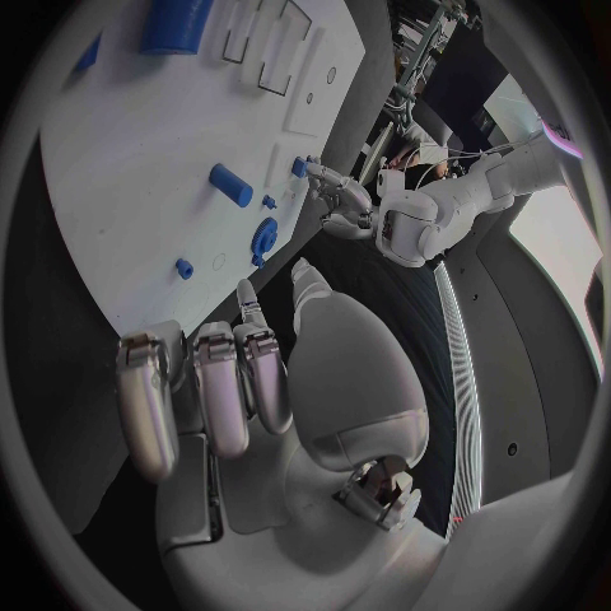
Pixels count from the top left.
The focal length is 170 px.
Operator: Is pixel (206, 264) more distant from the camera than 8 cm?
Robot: yep
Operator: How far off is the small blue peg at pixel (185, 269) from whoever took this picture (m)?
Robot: It's roughly 0.132 m from the lens.
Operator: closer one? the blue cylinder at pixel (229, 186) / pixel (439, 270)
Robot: The blue cylinder at pixel (229, 186) is closer to the camera.
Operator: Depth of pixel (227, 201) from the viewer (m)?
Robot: Approximately 0.156 m.
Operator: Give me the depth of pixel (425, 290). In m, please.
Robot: 1.890 m.
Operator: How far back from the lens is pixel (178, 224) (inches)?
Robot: It's 4.5 in away.
